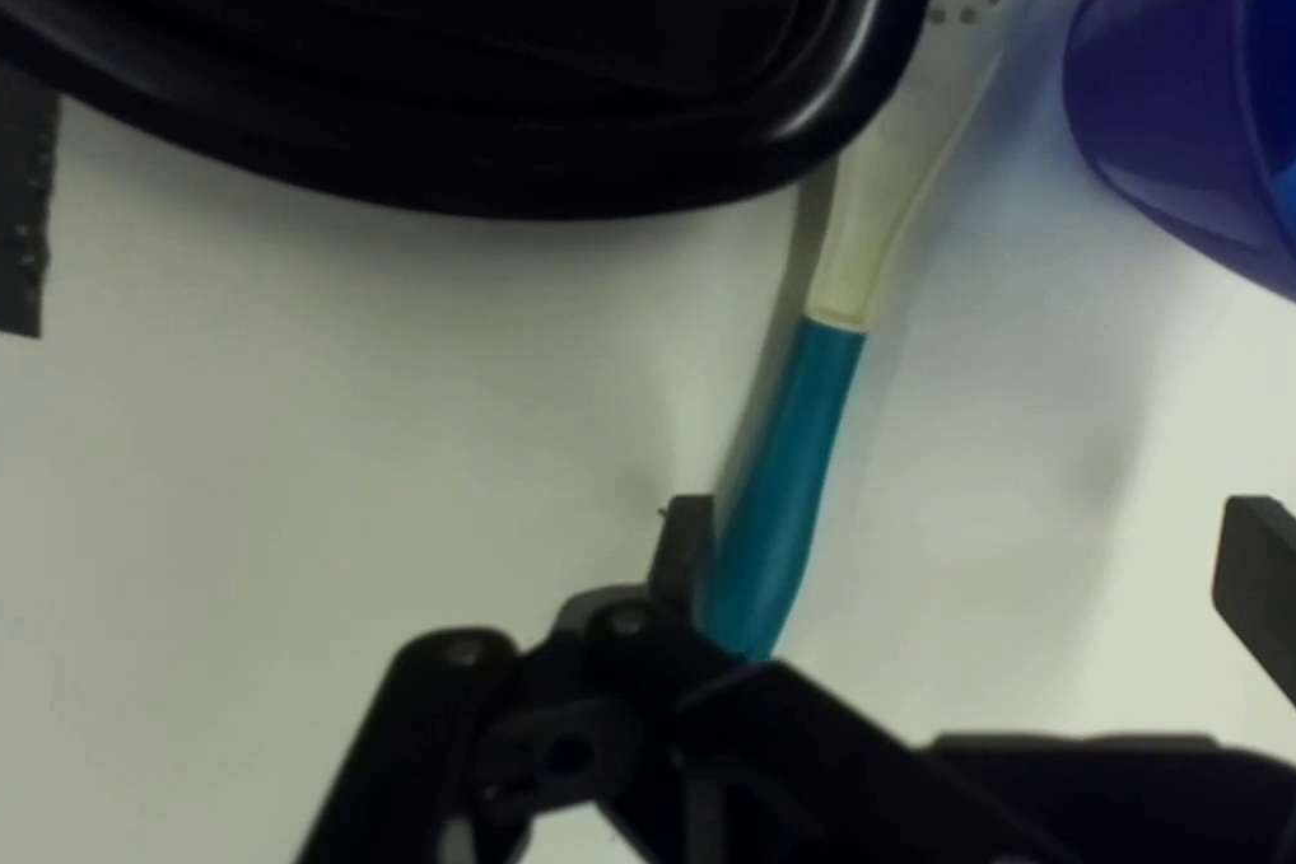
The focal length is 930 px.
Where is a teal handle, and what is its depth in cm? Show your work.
Pixel: (753, 575)
Edge pixels: (747, 473), (820, 501)
Size in pixels = √((820 - 747)² + (501 - 473)²) = 78 px
Actual size ≈ 1.5 cm
Depth = focal length · actual size / size in pixels = 930 · 1.5 / 78 = 17.9 cm
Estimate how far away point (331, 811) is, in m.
0.086
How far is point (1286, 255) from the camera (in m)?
0.101
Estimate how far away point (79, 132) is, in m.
0.157
